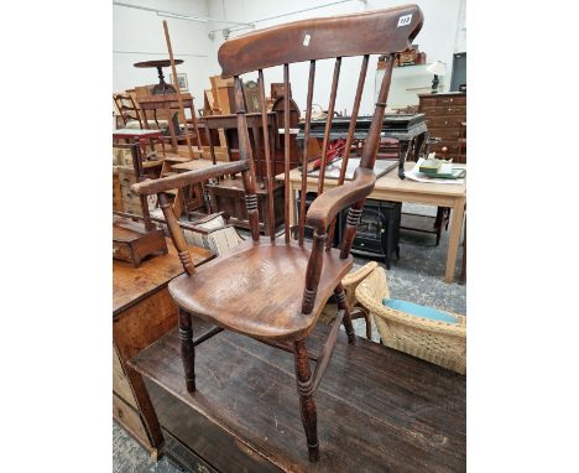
the depth at the chair back post at (368, 157)?

Roughly 98.2 cm.

depth of the spot at (450, 332)

Roughly 106.2 cm.

From this vantage point, how far off is the spot at (264, 357)?

Roughly 117.4 cm.

How much farther than the spot at (384, 32) is the spot at (348, 360) from the camera?

Roughly 15.3 cm.

Please compute the straight-line distance between the chair back post at (368, 157) and the spot at (348, 360).

Roughly 58.1 cm.

